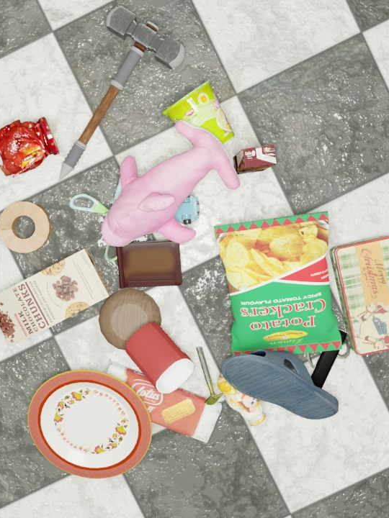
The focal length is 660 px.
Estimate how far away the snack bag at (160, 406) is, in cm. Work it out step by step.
Edges: (106, 372), (219, 416)
True span across the line of sight ≈ 22.4 cm
Span in pixels = √((219 − 106)² + (416 − 372)²) = 121 px
Distance = focal length × true span ÷ span in pixels = 660 × 22.4 ÷ 121 = 122.2 cm
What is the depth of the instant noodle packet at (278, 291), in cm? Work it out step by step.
Edges: (281, 216), (299, 354)
True span across the line of sight ≈ 24.6 cm
Span in pixels = √((299 − 281)² + (354 − 216)²) = 139 px
Distance = focal length × true span ÷ span in pixels = 660 × 24.6 ÷ 139 = 116.8 cm
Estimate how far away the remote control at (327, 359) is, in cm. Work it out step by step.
Edges: (343, 331), (314, 384)
True span across the line of sight ≈ 11.1 cm
Span in pixels = √((343 − 314)² + (384 − 331)²) = 60 px
Distance = focal length × true span ÷ span in pixels = 660 × 11.1 ÷ 60 = 122.1 cm
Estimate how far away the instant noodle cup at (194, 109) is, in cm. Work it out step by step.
Edges: (190, 92), (225, 143)
True span across the line of sight ≈ 10.9 cm
Span in pixels = √((225 − 190)² + (143 − 92)²) = 62 px
Distance = focal length × true span ÷ span in pixels = 660 × 10.9 ÷ 62 = 116.0 cm
